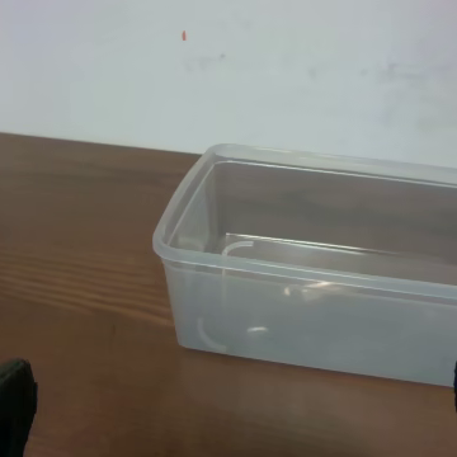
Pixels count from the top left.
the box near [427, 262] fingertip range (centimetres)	37.7
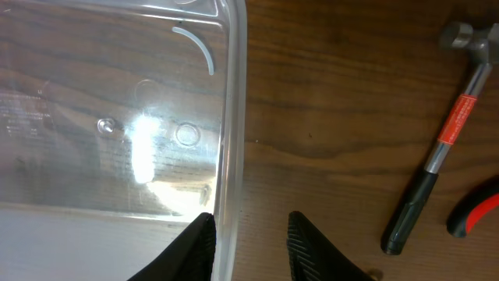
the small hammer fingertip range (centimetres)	17.4
